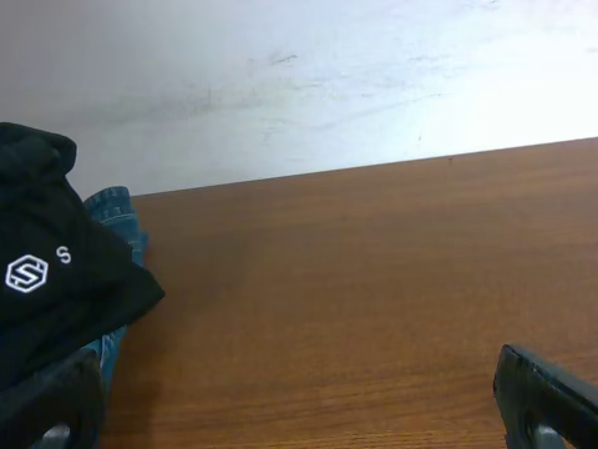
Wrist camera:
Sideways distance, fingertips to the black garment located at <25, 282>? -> left: 17.1 cm
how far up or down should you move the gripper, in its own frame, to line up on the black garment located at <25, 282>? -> down: 6.8 cm
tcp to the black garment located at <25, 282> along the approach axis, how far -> 13.6 cm
